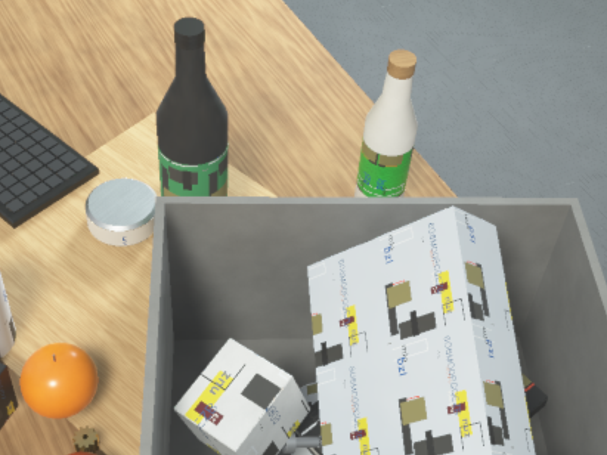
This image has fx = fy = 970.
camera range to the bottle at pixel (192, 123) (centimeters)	99.2
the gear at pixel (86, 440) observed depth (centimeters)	94.8
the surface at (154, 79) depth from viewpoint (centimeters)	134.5
